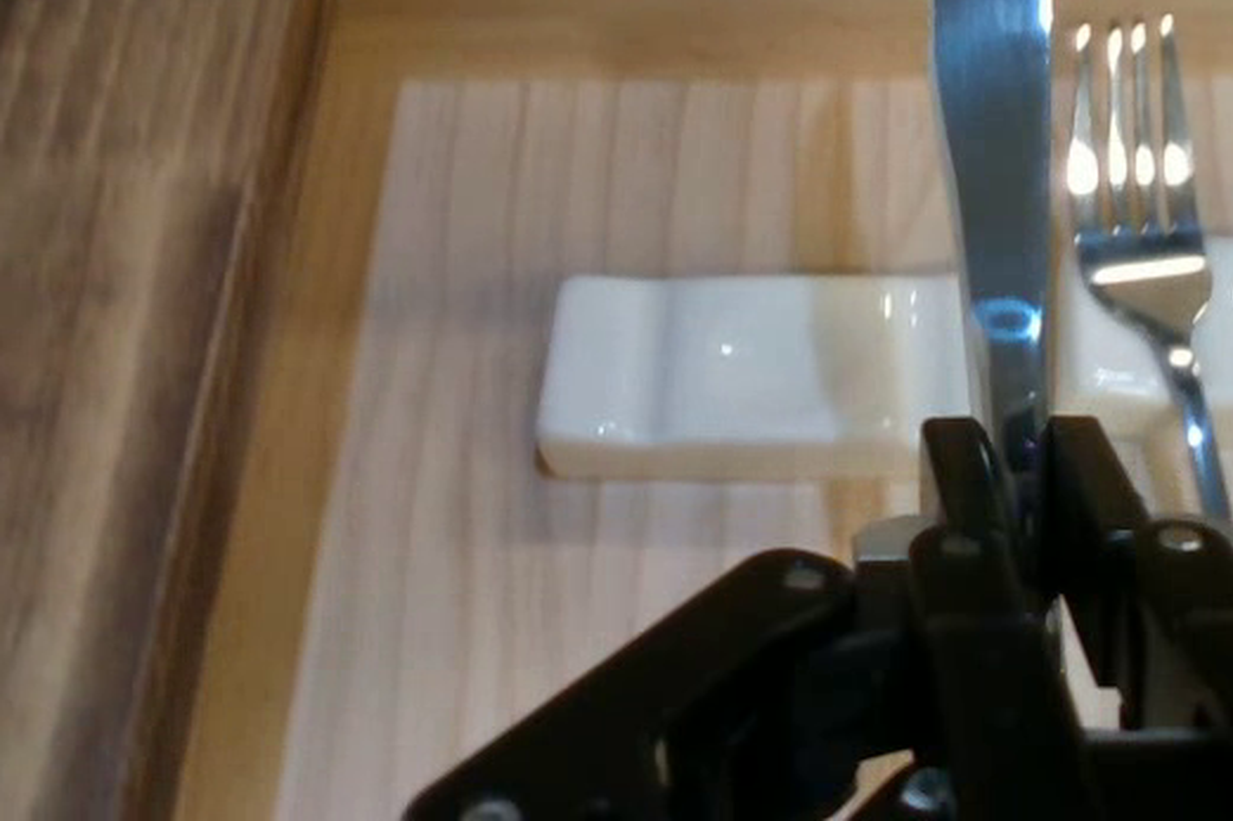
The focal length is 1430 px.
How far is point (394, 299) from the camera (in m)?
0.35
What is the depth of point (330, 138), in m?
0.37
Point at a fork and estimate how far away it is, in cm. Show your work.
Location: (1139, 240)
Edges: (1085, 282), (1209, 264)
Apparent size = sqrt((1209 - 1085)^2 + (282 - 264)^2) = 125 px
Physical size ≈ 2.6 cm
Distance = focal length * physical size / apparent size = 1430 * 2.6 / 125 = 29.7 cm
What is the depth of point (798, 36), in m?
0.35
